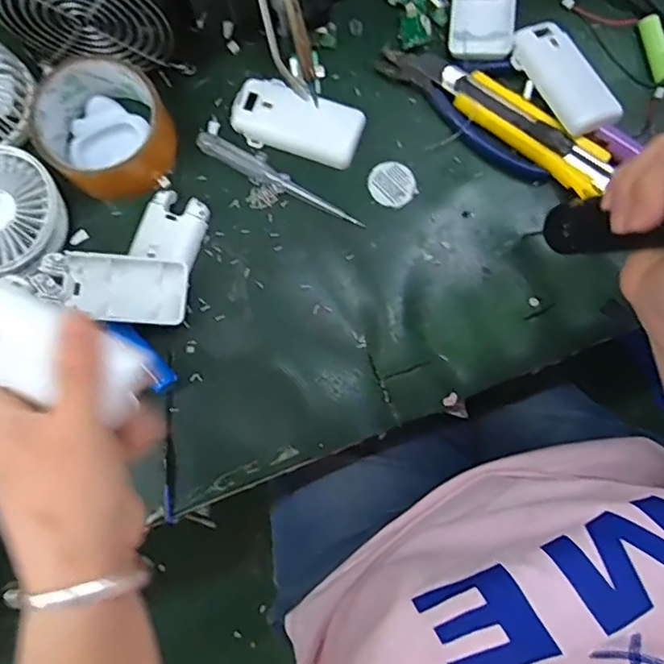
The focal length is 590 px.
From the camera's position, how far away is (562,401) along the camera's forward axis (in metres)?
0.54

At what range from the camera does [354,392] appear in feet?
1.38

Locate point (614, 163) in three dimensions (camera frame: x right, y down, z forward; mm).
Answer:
(201, -120, 424)

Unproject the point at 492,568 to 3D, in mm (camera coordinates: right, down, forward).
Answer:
(90, 133, 334)

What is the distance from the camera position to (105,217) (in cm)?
43.7

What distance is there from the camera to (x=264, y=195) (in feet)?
1.43

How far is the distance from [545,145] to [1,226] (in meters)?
0.38

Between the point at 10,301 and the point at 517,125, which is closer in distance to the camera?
the point at 10,301

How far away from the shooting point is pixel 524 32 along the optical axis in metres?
0.43

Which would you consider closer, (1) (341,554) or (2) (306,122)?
(2) (306,122)

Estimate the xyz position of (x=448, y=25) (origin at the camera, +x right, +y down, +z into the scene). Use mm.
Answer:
(87, -229, 445)

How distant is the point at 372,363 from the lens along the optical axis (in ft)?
1.38

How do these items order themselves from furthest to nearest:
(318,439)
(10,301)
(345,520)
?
1. (345,520)
2. (318,439)
3. (10,301)

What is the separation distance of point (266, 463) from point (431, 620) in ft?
0.50

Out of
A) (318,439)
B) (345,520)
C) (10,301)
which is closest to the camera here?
(10,301)

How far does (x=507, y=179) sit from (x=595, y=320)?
0.396 feet

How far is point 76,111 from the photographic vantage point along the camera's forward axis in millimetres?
441

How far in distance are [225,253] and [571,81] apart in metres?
0.28

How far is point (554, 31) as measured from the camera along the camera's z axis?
1.408 ft

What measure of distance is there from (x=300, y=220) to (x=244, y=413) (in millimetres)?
144

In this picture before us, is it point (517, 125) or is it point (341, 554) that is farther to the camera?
point (341, 554)

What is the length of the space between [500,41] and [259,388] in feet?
1.01

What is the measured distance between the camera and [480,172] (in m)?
0.43
